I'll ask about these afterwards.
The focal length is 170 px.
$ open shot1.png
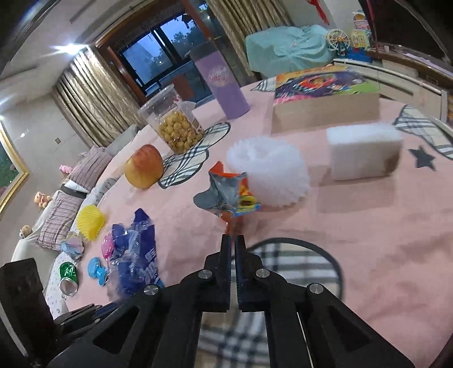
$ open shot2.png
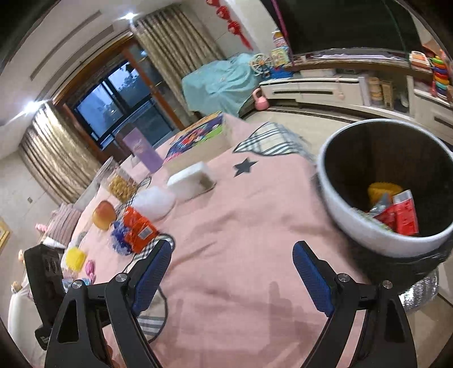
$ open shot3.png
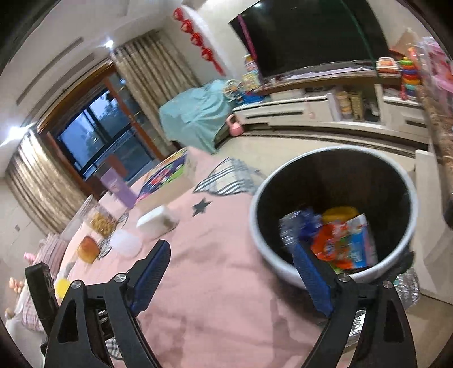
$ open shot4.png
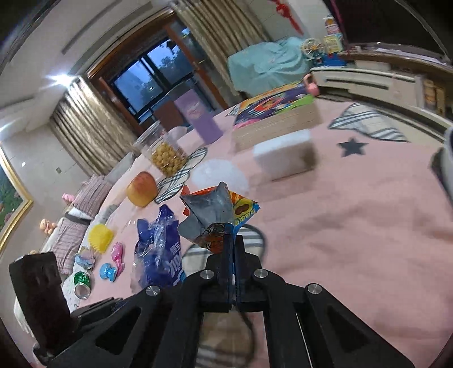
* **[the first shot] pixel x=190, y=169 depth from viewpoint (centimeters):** 30.4
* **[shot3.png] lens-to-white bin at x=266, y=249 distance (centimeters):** 15.9
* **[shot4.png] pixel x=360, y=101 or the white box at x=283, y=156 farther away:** pixel x=360, y=101
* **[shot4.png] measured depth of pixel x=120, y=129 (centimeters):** 206.9
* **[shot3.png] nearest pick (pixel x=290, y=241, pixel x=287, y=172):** pixel x=290, y=241
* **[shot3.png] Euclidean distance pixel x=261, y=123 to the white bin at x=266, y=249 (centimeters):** 176.9
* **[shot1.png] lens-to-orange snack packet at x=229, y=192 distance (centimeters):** 14.0
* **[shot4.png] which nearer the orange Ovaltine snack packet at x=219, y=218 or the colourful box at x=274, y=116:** orange Ovaltine snack packet
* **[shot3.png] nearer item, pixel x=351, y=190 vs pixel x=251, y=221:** pixel x=251, y=221
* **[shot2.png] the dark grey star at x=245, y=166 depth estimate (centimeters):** 30.7
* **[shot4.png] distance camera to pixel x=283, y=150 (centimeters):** 20.5
